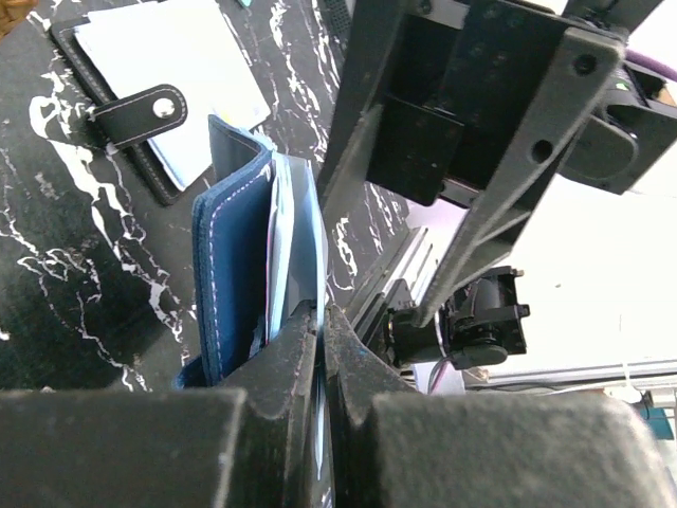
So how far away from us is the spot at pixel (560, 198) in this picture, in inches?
26.7
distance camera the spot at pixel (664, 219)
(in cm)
64.7
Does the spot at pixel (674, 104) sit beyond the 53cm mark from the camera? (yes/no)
No.
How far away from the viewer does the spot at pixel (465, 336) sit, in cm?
44.6
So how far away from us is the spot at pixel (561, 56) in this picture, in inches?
6.7
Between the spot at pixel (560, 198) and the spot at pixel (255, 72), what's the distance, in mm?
496
